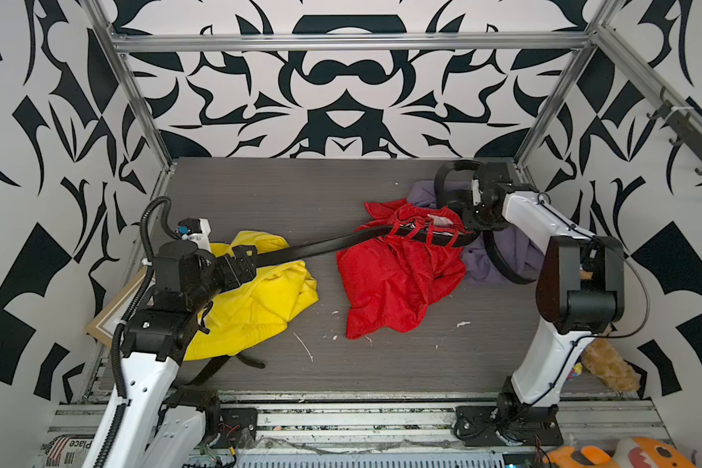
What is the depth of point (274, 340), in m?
0.86
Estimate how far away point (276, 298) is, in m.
0.84
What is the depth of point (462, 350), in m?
0.86
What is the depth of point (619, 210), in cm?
86.5
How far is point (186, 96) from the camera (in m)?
1.08
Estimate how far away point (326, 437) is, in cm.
74.7
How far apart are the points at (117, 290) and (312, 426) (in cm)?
57.5
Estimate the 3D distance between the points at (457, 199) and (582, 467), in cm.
56.9
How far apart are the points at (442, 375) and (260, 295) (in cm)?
43.9
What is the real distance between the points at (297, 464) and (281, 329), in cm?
25.7
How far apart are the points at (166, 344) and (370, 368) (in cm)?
49.4
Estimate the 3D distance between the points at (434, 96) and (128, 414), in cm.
101.7
